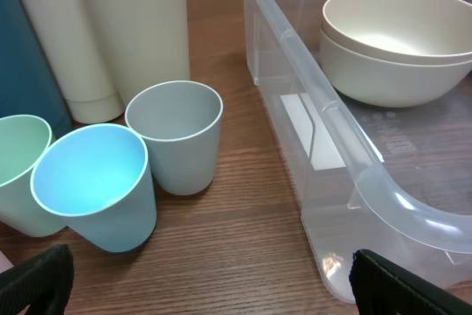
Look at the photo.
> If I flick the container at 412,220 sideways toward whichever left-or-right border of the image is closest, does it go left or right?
right
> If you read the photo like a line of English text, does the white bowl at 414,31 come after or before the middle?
after
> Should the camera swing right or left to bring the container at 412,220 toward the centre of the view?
right
